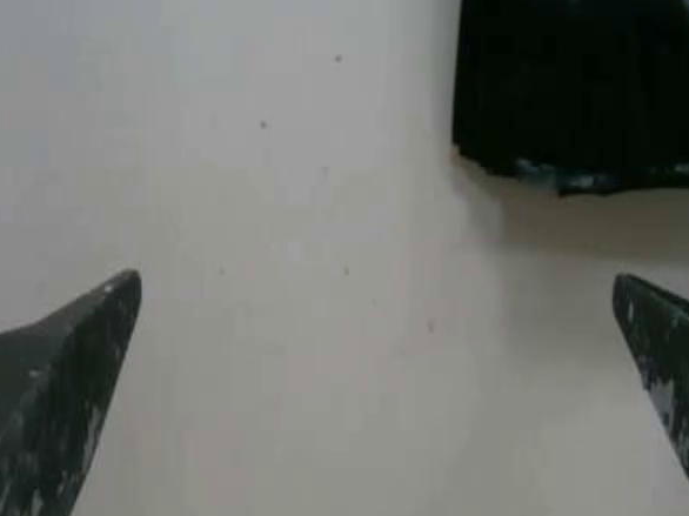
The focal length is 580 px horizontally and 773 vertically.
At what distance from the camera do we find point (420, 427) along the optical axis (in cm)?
53.7

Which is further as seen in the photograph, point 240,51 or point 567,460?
point 567,460

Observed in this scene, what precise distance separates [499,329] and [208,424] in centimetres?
27.5

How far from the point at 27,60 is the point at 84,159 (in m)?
0.070

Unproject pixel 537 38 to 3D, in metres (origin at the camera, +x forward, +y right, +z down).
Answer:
(0.416, 0.137, -0.117)

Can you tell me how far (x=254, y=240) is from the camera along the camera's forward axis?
0.492 metres

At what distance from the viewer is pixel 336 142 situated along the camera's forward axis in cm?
47.3

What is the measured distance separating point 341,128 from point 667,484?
0.407m

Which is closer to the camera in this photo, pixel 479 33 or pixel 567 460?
pixel 479 33

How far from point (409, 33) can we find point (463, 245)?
139 mm

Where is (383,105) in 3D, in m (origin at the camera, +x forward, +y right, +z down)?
(0.467, 0.031, -0.091)

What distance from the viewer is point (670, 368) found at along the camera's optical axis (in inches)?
4.09

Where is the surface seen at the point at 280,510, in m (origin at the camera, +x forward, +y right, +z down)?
(0.556, -0.063, 0.187)

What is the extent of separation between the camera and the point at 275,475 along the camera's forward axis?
547 mm

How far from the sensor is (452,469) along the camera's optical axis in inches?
21.61

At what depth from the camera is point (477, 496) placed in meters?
0.556

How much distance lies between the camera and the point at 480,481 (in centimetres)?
55.2

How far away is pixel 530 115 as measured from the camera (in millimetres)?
429

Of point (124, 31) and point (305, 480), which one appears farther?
point (305, 480)

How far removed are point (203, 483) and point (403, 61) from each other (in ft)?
1.136

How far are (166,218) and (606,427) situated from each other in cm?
42.6
